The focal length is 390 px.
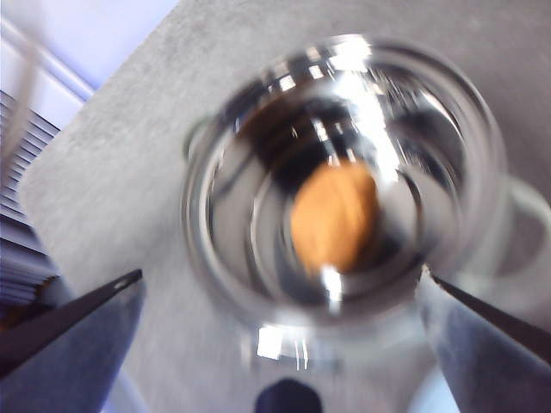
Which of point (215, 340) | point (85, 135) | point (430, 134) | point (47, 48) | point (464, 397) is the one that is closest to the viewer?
point (464, 397)

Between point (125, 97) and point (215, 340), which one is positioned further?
point (125, 97)

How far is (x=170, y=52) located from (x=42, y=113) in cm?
80.2

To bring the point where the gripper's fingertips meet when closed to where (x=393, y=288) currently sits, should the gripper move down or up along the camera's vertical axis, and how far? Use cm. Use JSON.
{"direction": "down", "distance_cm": 2.5}

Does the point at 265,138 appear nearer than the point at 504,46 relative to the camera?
Yes

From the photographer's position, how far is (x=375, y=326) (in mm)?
223

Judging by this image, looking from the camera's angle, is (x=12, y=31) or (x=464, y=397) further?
(x=12, y=31)

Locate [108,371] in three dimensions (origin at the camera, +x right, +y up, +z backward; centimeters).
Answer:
(-4.6, -4.4, -10.4)

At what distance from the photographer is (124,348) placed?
4.41 inches

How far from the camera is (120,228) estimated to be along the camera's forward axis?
1.719 ft

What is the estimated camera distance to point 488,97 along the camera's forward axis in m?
0.401

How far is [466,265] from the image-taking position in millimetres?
221

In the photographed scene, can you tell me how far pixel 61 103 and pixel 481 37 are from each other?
4.069ft

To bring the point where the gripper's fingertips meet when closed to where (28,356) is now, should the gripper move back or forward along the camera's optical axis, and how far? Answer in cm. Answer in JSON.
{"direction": "back", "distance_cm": 5.7}

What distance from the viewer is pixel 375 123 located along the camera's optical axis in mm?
338

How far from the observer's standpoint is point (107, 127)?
0.629m

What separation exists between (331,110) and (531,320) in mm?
239

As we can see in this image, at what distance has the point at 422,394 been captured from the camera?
296 millimetres

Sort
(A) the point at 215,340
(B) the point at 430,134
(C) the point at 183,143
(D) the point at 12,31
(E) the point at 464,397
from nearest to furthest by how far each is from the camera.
(E) the point at 464,397
(B) the point at 430,134
(A) the point at 215,340
(C) the point at 183,143
(D) the point at 12,31

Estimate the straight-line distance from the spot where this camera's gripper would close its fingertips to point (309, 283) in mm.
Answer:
183

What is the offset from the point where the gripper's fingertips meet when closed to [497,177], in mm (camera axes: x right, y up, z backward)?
(126, 42, -96)

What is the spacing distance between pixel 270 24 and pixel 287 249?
15.62 inches

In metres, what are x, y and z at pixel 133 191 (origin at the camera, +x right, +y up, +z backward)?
(-0.207, 0.019, -0.544)

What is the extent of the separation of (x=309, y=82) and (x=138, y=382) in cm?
35.6

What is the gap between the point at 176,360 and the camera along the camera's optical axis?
41.2 cm

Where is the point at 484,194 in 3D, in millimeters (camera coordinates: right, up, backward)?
(119, 7, -230)

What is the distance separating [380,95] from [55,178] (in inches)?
21.27
